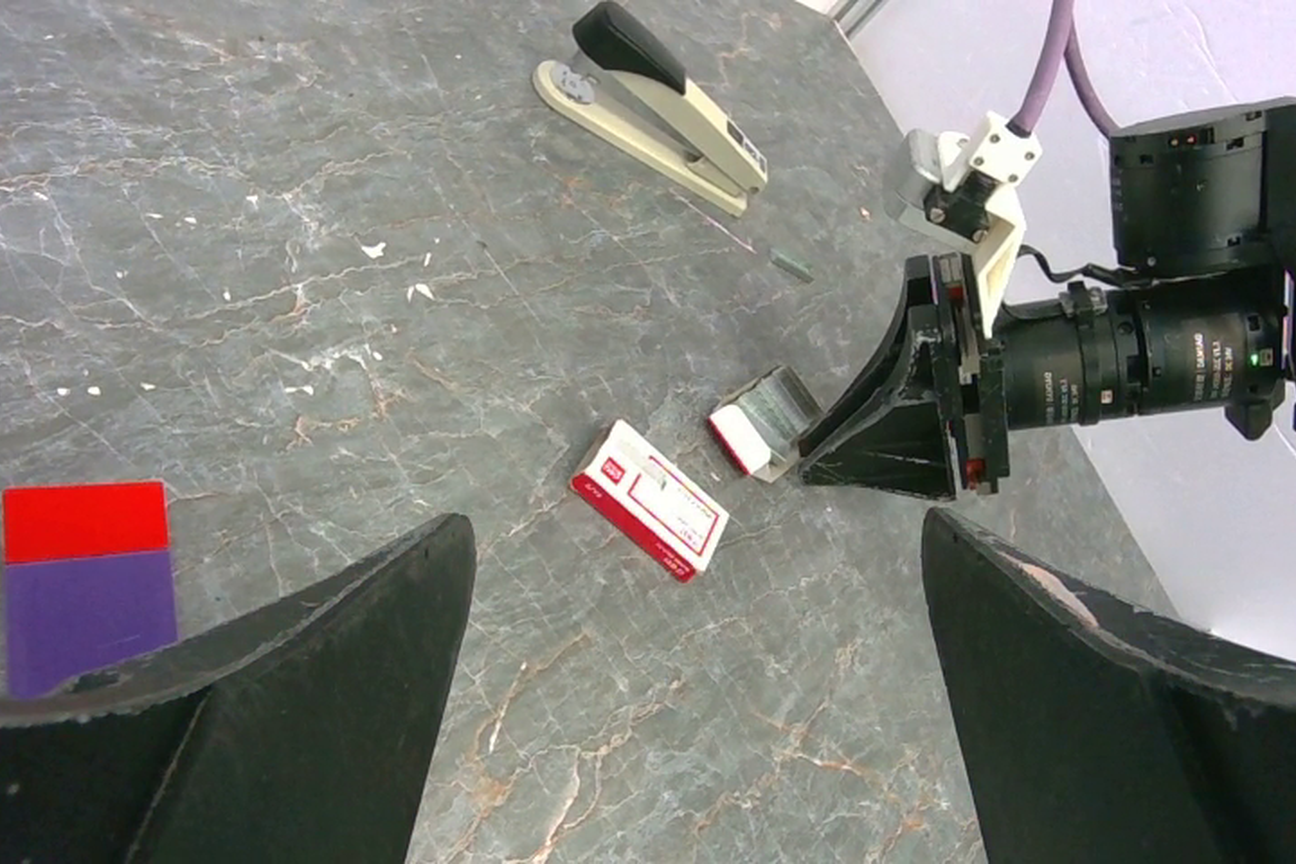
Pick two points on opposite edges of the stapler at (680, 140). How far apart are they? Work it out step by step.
Actual size ≈ 14.0 cm
Endpoints: (578, 49), (748, 200)
Size in pixels = √((748 − 578)² + (200 − 49)²) = 227 px
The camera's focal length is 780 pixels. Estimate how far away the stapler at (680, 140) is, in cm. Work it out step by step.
Depth = focal length × actual size ÷ size in pixels = 780 × 14.0 ÷ 227 = 48.1 cm
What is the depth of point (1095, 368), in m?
0.32
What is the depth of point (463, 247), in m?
0.35
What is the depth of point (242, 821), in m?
0.07
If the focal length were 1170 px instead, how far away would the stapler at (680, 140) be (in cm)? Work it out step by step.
Depth = focal length × actual size ÷ size in pixels = 1170 × 14.0 ÷ 227 = 72.2 cm
